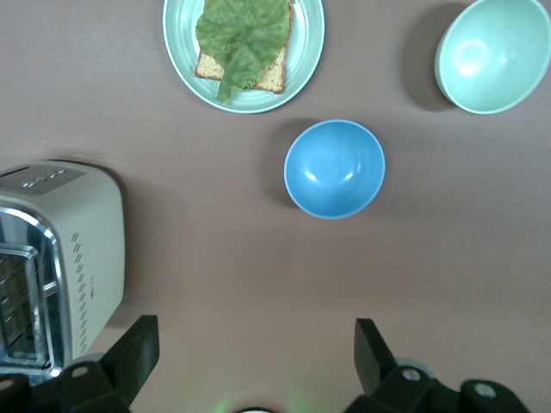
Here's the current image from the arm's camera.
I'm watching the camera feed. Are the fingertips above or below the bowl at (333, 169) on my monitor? In the 2D image, the fingertips are below the bowl at (333, 169).
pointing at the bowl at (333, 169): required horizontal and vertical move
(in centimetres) I'd say 9.0 centimetres to the right and 9.2 centimetres up.
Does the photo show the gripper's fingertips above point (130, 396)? Yes.
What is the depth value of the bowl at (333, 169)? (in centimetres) About 48.3 centimetres from the camera.
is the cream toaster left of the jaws yes
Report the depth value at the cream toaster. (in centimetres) The depth is 34.9 centimetres.
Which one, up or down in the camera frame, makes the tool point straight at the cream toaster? It's up.
